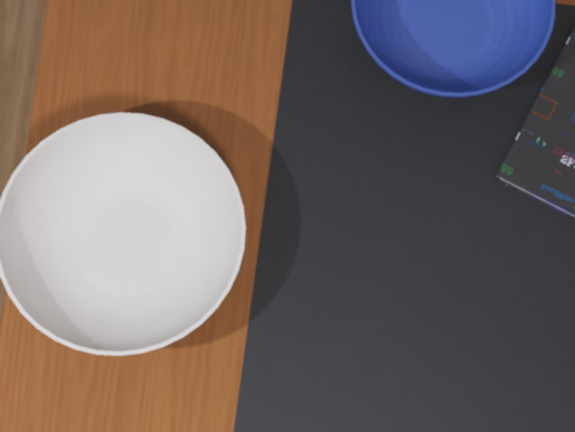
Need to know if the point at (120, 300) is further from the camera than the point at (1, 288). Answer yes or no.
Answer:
No
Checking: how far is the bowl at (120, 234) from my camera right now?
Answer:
~102.7 centimeters
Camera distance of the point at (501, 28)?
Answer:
~107.6 centimeters
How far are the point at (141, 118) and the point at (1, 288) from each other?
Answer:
~89.3 centimeters
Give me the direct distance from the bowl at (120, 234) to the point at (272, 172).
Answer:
~13.4 centimeters
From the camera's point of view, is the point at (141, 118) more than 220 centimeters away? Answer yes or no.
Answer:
No
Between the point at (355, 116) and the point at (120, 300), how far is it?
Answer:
~24.5 centimeters
